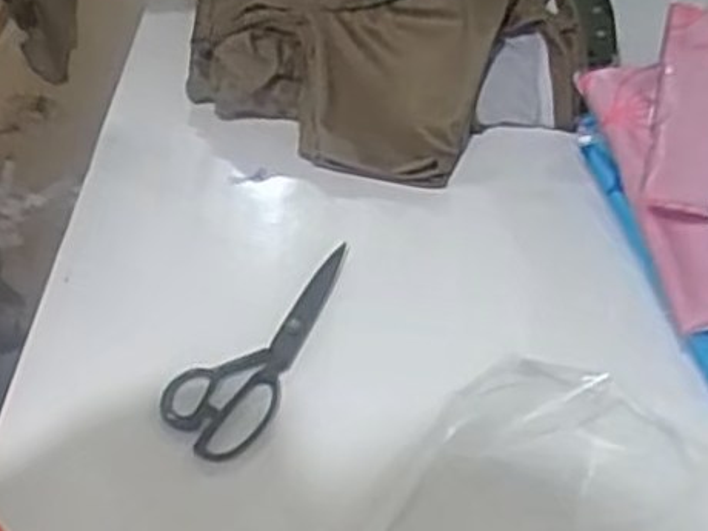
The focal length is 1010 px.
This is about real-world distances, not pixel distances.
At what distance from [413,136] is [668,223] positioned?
25.7 centimetres

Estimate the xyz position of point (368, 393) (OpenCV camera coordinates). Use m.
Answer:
(0.011, 0.097, 0.767)

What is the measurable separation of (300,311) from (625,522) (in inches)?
10.70

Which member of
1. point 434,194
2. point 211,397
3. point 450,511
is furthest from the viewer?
point 434,194

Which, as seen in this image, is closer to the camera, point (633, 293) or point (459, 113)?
point (633, 293)

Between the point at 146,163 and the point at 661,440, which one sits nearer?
the point at 661,440

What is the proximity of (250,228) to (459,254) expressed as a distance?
18.4 centimetres

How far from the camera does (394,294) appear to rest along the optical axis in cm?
82.7

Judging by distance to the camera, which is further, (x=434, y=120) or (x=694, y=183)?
(x=434, y=120)

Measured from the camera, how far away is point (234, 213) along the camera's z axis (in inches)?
35.04

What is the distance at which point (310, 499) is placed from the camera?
638 millimetres

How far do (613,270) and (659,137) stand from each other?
0.109m

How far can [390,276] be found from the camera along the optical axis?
2.749 feet

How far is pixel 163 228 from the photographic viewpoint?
875 mm

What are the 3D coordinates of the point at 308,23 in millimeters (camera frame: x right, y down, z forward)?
(-41, -215, 903)

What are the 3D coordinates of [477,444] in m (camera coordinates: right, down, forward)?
(0.082, 0.119, 0.674)

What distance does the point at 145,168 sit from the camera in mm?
920

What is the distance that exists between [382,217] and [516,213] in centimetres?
11.4

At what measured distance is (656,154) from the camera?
76.8 cm

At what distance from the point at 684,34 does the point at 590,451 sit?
0.402 m

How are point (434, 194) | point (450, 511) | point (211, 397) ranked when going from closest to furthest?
point (450, 511)
point (211, 397)
point (434, 194)

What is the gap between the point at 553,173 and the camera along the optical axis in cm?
87.9

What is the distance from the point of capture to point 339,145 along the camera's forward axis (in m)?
0.902
